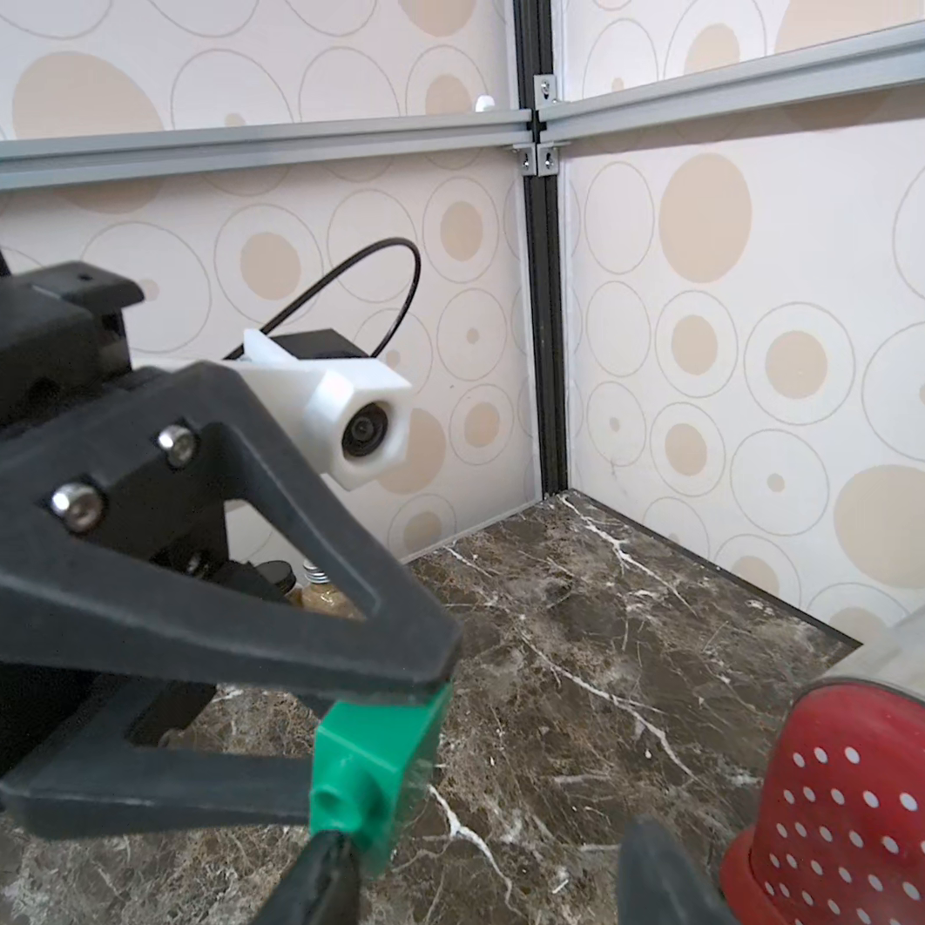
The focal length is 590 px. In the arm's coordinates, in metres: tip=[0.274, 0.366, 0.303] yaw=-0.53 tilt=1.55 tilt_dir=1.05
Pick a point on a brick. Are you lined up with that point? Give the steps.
Brick: at (377, 779)
Going straight down, the gripper lands: below the picture
Offset right in the picture ≈ -0.016 m
Offset up in the picture ≈ 0.002 m
Picture right, in the arm's axes = (cos(yaw), sin(yaw)) = (cos(-0.53), sin(-0.53)) = (0.863, -0.506)
Picture up, in the arm's axes = (-sin(yaw), cos(yaw)) = (0.506, 0.863)
Move = offset right × picture right + offset up × picture up = -0.016 × (0.863, -0.506) + 0.002 × (0.506, 0.863) = (-0.013, 0.010) m
New position = tip + move = (0.274, 0.366) + (-0.013, 0.010) = (0.261, 0.376) m
Distance to move = √((-0.013)² + 0.010²) = 0.016 m
Lined up (within 0.02 m)? 0.016 < 0.02, so yes
